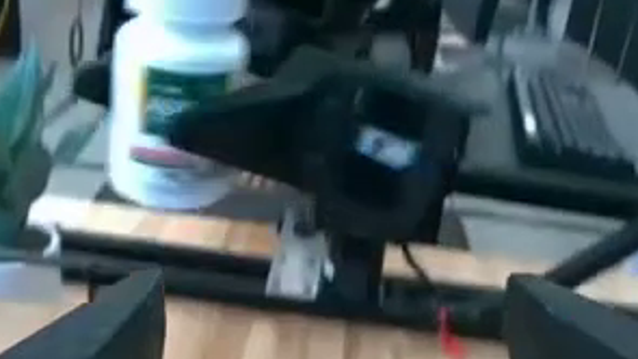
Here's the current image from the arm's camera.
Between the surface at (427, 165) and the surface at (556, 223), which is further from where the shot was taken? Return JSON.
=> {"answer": "surface at (556, 223)"}
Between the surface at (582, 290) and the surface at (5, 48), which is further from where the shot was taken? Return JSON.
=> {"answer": "surface at (5, 48)"}
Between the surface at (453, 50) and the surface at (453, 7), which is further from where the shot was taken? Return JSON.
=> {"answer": "surface at (453, 50)"}
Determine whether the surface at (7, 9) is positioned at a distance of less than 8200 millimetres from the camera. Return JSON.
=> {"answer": true}
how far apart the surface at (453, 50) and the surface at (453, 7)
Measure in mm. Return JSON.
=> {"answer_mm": 185}
